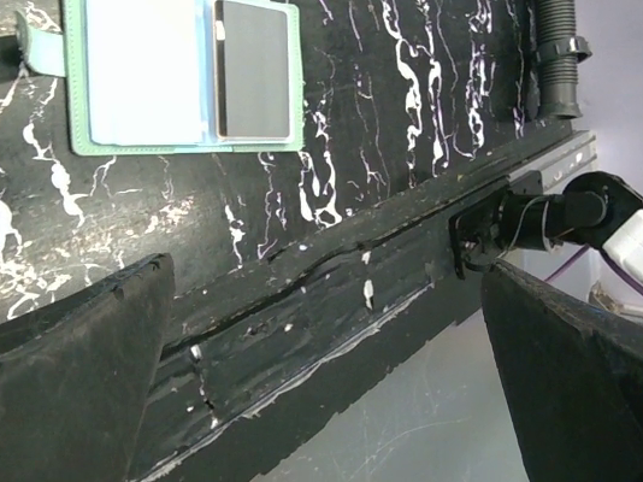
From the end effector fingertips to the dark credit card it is 228 millimetres.
